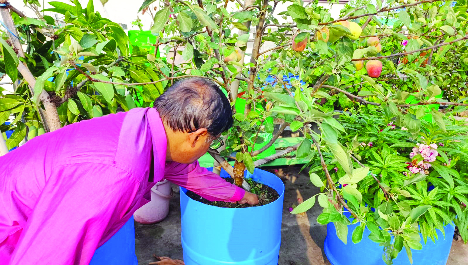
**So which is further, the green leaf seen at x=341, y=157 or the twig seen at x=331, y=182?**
the twig

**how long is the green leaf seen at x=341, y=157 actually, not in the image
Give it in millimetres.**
100 mm

